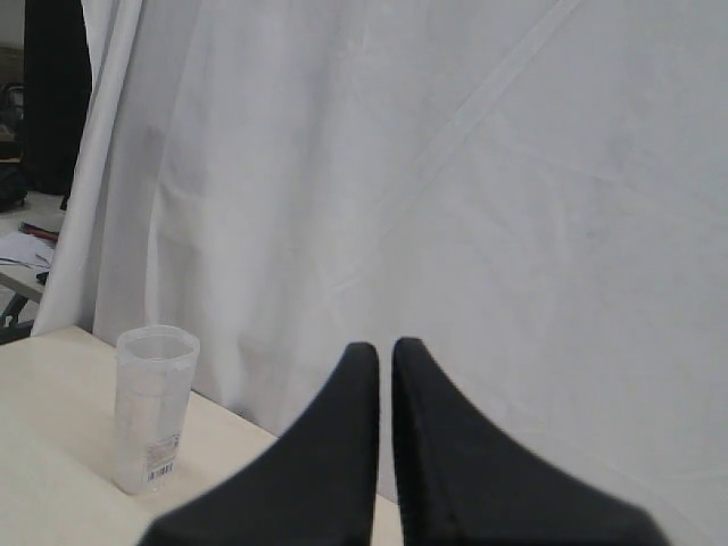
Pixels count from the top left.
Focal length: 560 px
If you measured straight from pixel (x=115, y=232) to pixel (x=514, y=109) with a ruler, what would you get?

617 millimetres

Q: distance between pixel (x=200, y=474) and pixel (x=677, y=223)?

601 millimetres

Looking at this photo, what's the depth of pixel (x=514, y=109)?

618 millimetres

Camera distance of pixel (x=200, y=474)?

681 millimetres

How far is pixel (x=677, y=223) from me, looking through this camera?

566 millimetres

